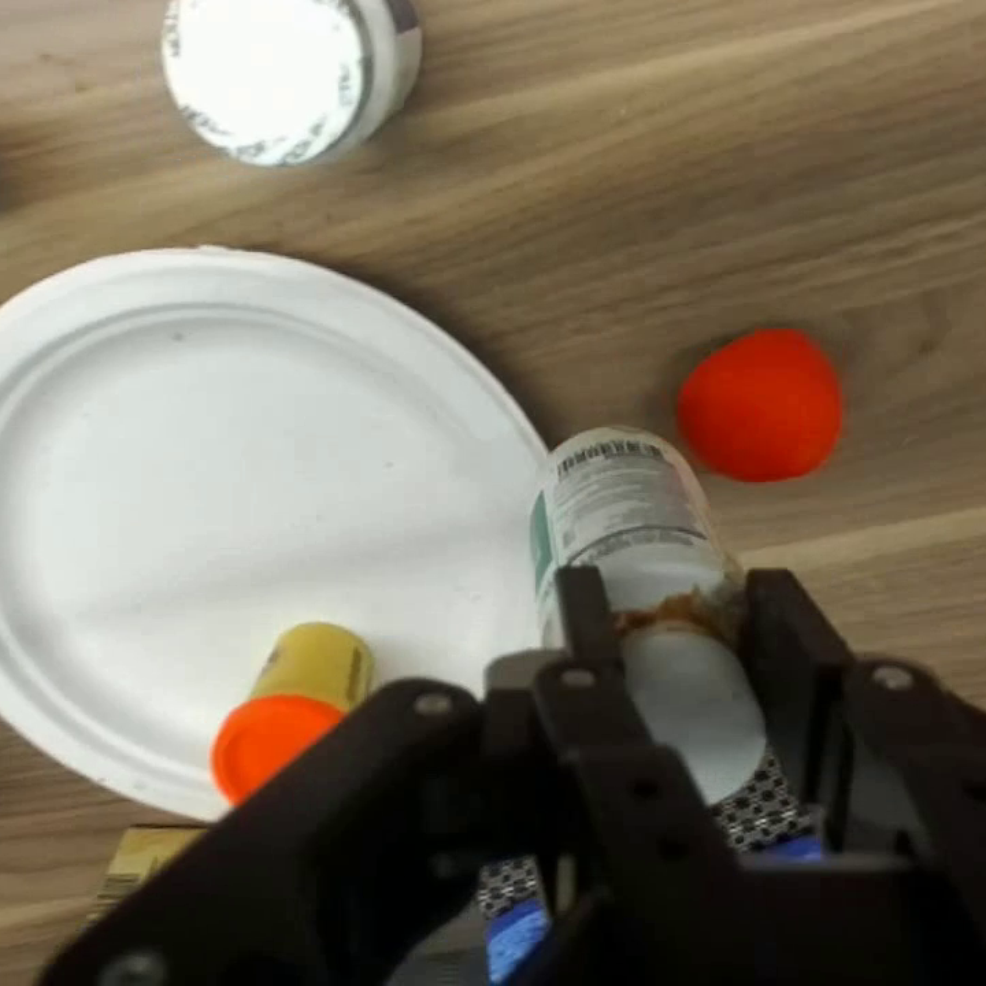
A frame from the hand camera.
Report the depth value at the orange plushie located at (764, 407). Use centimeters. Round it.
Approx. 28 cm.

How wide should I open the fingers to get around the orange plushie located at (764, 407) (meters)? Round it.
Approx. 0.05 m.

